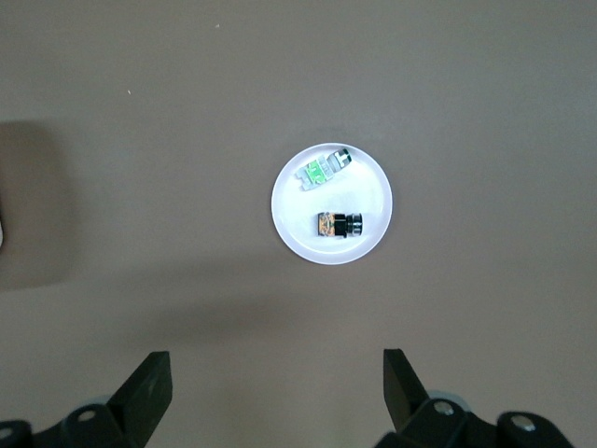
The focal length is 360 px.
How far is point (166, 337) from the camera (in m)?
0.577
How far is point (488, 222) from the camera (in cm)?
57.1
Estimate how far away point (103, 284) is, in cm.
56.9
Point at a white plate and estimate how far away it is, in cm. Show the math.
Position in the image: (359, 189)
Endpoints: (271, 203), (392, 203)
Apparent span = 392 - 271 = 121 px
True span: about 18.4 cm
Depth = focal length * true span / apparent span = 360 * 18.4 / 121 = 54.7 cm
